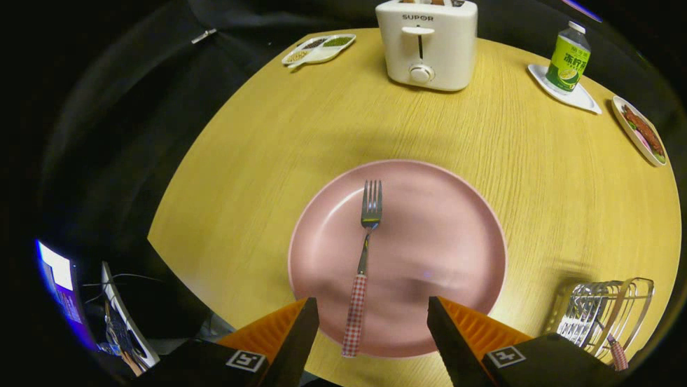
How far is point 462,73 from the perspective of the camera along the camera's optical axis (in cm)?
24.8

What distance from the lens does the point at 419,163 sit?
21.2 cm

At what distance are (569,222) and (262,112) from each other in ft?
1.642

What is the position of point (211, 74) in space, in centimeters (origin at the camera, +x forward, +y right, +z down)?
(67.4, -54.1, -55.1)

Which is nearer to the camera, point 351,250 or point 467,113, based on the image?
point 351,250

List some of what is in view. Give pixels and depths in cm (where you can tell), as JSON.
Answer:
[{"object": "fork", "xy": [363, 263], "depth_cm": 20.3}, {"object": "wire cutlery holder", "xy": [602, 316]}, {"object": "bench", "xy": [255, 165], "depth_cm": 31.3}, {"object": "pink plate", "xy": [451, 234], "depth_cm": 19.6}]

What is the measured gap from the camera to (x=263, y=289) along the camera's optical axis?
0.227 meters

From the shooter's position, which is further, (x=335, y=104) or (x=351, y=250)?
(x=335, y=104)

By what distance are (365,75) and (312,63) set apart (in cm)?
16.9

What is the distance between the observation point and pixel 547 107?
0.232 metres

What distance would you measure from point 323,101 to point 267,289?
320mm

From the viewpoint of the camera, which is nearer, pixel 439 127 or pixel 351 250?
pixel 351 250

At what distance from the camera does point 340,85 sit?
0.360 metres

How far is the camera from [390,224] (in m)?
0.217

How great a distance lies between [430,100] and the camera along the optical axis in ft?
0.956

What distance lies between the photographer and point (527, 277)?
15.7cm

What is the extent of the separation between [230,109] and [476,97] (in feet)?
1.546

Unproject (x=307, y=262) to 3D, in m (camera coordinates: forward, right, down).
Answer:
(0.216, -0.037, 0.077)
